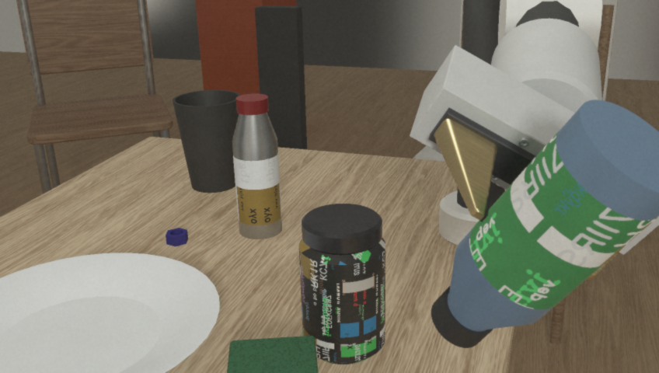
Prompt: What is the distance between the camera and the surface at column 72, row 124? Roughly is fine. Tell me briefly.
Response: Around 218 cm.

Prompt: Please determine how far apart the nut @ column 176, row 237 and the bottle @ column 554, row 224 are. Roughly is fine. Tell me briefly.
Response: Somewhere around 46 cm.

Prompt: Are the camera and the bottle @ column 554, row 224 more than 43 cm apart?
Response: No

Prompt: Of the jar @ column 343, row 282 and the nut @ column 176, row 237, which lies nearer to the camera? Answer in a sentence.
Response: That would be the jar.

